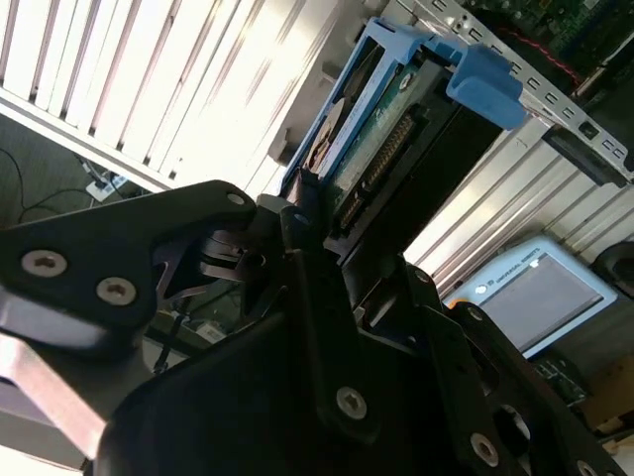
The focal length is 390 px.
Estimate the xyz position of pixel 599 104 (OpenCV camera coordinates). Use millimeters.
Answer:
(349, -161, 476)

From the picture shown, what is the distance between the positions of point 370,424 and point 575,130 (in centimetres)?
38.0

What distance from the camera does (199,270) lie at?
10.5cm

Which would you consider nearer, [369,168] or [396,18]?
[369,168]

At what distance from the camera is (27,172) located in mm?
1508

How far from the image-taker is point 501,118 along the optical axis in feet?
0.336

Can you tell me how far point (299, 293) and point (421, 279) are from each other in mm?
55

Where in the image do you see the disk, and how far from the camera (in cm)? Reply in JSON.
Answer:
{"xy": [371, 139], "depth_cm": 12.9}

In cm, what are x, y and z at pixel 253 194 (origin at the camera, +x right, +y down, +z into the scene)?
(-9.2, -6.2, 58.8)

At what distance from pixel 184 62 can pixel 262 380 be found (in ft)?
1.666

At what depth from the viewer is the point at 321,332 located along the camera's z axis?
0.076 meters

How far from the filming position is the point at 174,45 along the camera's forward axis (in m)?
0.477

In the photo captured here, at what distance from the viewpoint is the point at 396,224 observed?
123 mm

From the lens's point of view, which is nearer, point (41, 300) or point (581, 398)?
point (41, 300)

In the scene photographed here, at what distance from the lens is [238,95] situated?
1.668 feet

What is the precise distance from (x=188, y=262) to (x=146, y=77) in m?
0.486

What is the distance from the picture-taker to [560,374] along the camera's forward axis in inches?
74.49

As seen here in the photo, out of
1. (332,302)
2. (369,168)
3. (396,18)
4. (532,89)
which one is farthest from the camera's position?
(396,18)
